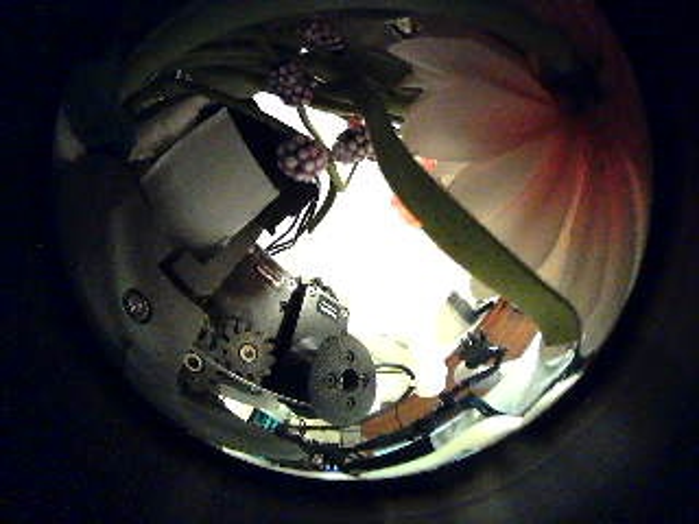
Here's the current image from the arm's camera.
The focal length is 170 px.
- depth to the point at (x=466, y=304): 97 cm.
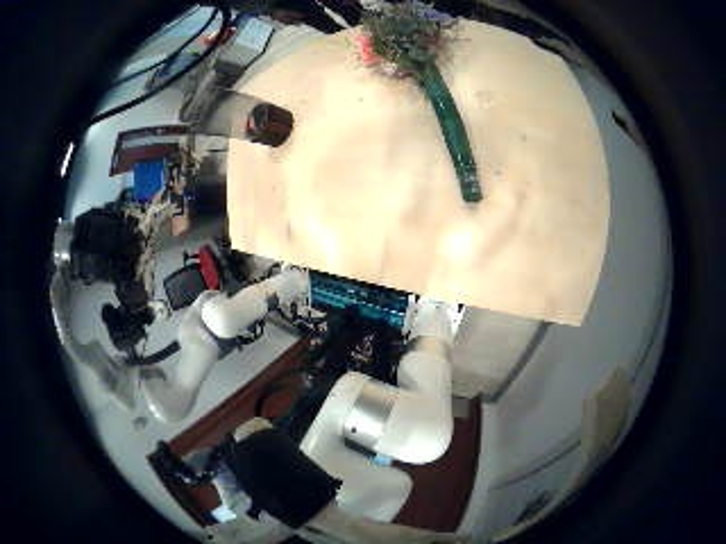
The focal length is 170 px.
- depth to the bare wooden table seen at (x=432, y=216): 30 cm.
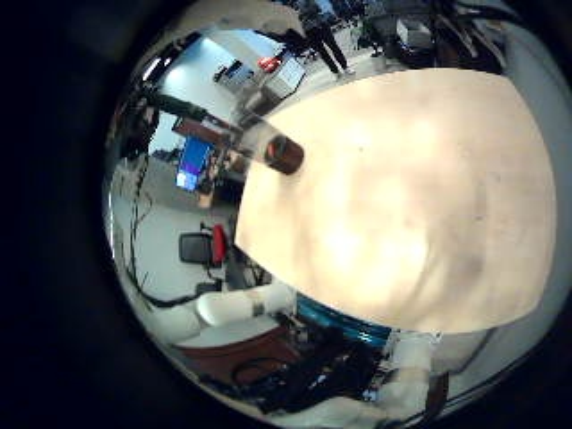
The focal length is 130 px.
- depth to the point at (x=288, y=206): 42 cm.
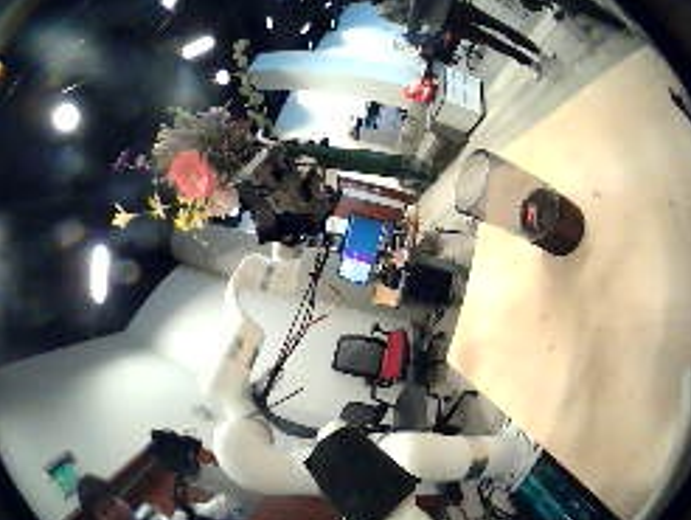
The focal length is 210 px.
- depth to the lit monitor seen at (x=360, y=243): 201 cm.
